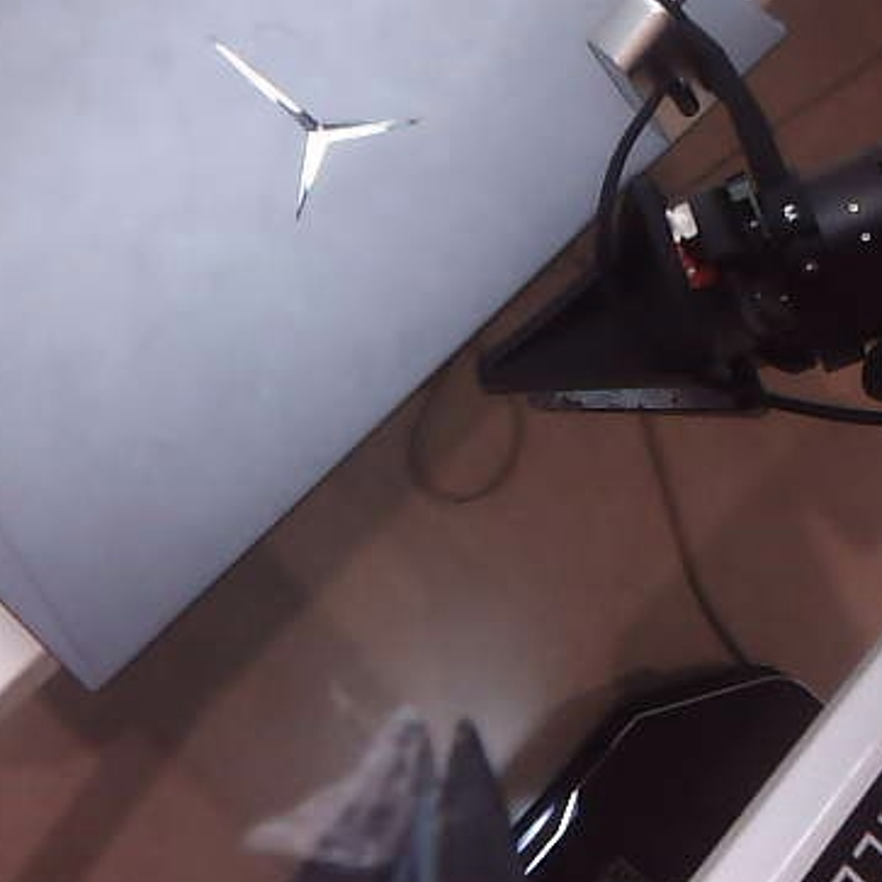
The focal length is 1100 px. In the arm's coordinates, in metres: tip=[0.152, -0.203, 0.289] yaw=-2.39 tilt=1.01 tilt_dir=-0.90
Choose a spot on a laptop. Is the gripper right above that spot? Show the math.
Laptop: pixel (151, 171)
Going straight down, the gripper lands at: (384, 864)
Error right in the image ~ -0.103 m
Error up in the image ~ 0.217 m
Image right, in the arm's axes = (cos(yaw), sin(yaw)) = (cos(-2.39), sin(-2.39)) = (-0.731, -0.683)
Image up, in the arm's axes = (-sin(yaw), cos(yaw)) = (0.683, -0.731)
Move = error right * image right + error up * image up = -0.103 * (-0.731, -0.683) + 0.217 * (0.683, -0.731) = (0.224, -0.088) m
New position = tip + move = (0.152, -0.203) + (0.224, -0.088) = (0.376, -0.291) m
Distance to move = sqrt(0.224**2 + (-0.088)**2) = 0.241 m
Lined up (within 0.02 m)? 0.241 >= 0.02, so no
